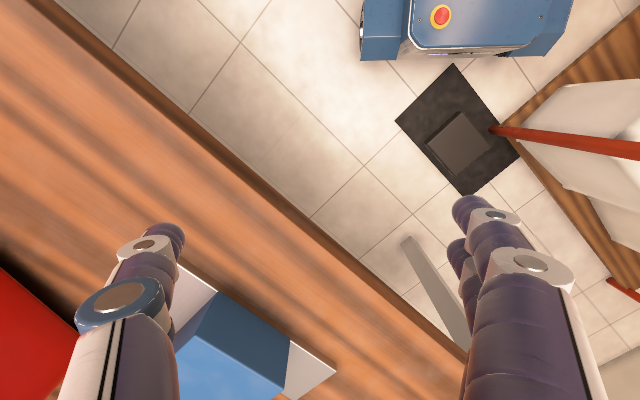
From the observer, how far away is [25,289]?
0.26 m

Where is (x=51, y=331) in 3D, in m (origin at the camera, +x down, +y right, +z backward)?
(0.136, -0.278, -0.261)

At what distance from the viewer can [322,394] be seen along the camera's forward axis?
13.53 inches

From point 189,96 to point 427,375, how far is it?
1020 millimetres

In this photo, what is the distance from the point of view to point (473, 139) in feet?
2.95

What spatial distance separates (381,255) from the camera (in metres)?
1.13

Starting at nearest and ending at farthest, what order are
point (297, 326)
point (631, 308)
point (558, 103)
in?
point (297, 326) < point (558, 103) < point (631, 308)

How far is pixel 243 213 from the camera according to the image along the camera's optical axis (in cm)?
24.7

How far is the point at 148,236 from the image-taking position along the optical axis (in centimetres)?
11.0

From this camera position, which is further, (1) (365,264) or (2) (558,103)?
(1) (365,264)

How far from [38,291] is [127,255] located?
0.32 metres

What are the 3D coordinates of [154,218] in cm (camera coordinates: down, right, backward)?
(1.8, -16.4, -24.9)

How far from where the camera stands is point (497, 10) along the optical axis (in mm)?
581

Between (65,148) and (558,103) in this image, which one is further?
(558,103)

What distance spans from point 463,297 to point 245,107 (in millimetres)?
947

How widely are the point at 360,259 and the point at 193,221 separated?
3.185ft

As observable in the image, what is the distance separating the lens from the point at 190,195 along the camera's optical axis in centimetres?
24.1

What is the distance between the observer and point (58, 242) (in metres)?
0.26

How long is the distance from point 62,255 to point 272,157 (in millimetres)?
746

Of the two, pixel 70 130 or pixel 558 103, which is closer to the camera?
pixel 70 130

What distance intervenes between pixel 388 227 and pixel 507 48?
692 mm

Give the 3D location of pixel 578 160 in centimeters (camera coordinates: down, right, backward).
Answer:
(-10.9, 71.7, -69.9)

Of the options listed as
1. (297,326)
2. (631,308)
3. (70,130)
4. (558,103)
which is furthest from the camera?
(631,308)
